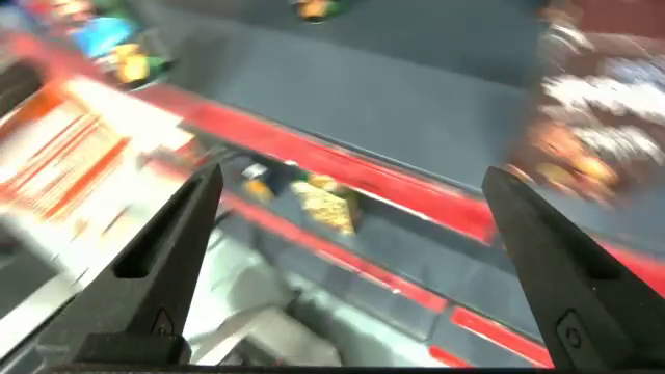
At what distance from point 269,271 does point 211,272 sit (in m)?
0.23

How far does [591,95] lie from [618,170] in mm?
78

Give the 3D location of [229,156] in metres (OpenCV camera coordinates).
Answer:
(-0.240, -0.062, 0.789)

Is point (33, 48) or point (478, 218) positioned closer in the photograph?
point (478, 218)

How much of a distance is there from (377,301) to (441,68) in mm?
827

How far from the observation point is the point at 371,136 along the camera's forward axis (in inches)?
14.14

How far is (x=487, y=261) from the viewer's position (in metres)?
0.69

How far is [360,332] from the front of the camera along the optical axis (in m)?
1.12

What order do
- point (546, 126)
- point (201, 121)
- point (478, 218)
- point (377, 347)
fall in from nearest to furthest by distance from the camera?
point (546, 126) < point (478, 218) < point (201, 121) < point (377, 347)

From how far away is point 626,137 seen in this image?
8.82 inches

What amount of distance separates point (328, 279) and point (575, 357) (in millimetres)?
1073

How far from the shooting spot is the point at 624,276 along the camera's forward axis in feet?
0.26

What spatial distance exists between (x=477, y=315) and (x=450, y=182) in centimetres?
44.5

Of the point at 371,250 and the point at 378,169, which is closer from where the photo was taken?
the point at 378,169

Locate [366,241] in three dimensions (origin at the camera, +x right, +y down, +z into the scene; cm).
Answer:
(6.6, 12.3, 75.1)

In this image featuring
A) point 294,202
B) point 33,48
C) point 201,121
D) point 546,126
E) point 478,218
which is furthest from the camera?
point 294,202

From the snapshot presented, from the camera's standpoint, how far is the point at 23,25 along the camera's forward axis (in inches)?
22.00

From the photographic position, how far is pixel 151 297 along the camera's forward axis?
0.244ft

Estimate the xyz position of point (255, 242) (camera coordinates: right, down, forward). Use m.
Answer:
(-0.283, 0.207, 1.233)

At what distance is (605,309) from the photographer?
71 millimetres

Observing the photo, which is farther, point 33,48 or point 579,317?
point 33,48

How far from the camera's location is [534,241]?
0.10 metres
